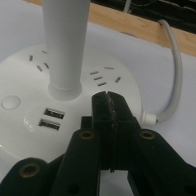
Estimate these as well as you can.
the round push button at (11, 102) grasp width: 1.2 centimetres
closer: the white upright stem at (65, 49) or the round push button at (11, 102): The white upright stem
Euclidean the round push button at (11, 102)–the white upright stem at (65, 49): 5.5 centimetres
